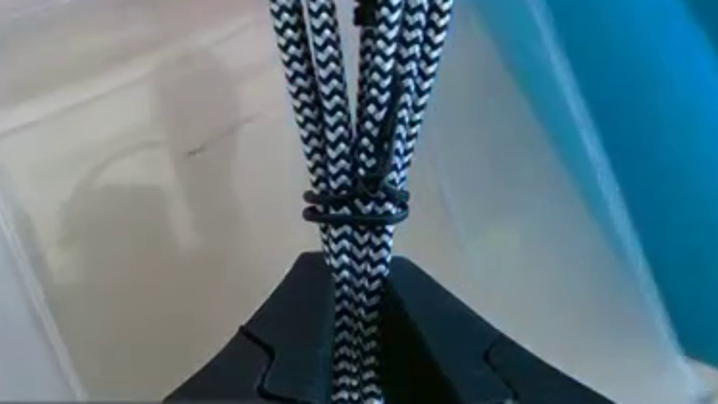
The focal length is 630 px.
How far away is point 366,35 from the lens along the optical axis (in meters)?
0.088

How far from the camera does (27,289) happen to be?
14.9cm

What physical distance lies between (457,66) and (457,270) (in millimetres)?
65

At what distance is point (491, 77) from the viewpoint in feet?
0.684

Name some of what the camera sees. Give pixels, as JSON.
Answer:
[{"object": "bundled black-and-white braided USB cable", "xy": [380, 83]}]

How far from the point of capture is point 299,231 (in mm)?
179

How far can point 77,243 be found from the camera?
0.506 ft

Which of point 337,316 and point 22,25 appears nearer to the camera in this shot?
point 337,316

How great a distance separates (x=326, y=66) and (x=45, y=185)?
101 mm

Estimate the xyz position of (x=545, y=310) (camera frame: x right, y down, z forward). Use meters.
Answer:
(0.060, 0.035, 0.211)

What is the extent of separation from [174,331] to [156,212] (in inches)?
1.26

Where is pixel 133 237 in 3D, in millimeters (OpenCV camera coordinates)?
(-60, 9, 160)

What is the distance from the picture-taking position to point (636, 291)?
22.6cm

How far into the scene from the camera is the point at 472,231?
0.202m

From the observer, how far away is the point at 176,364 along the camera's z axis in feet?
0.534

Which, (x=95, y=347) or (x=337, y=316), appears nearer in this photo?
(x=337, y=316)

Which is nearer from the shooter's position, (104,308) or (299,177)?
(104,308)

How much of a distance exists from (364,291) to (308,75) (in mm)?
32
